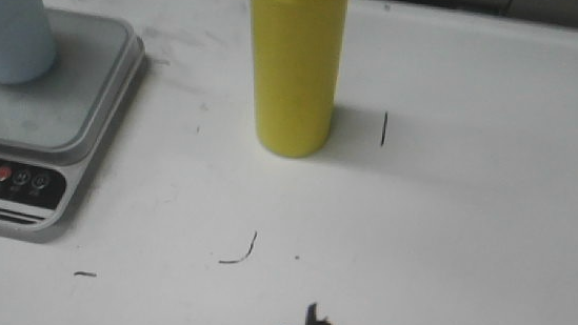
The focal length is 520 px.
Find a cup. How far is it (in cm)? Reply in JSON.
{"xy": [298, 18], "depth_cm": 30.3}
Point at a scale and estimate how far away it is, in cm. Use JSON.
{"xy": [36, 136], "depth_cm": 37.9}
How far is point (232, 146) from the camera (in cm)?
42.9
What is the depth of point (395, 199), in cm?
40.9
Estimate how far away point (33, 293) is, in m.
0.354
